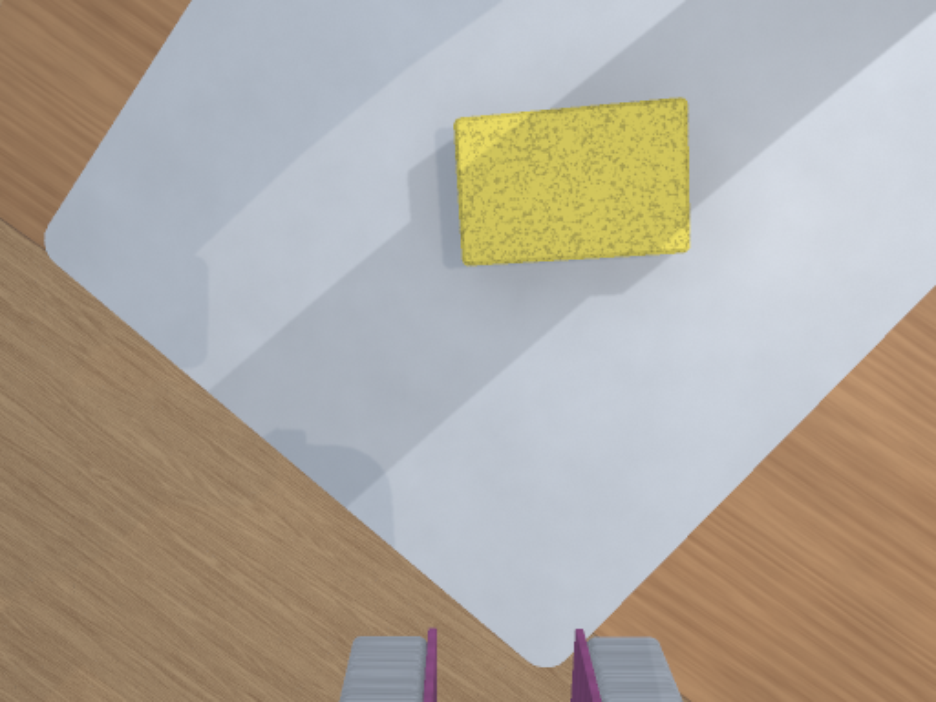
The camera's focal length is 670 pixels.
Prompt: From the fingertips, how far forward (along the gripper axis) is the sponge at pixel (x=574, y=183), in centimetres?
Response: 21 cm.

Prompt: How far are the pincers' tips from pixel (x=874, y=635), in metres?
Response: 0.31 m.

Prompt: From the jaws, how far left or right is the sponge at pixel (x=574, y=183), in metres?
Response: 0.04 m to the right.

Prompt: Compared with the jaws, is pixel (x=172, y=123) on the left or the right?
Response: Left.

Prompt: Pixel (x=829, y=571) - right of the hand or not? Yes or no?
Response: Yes.

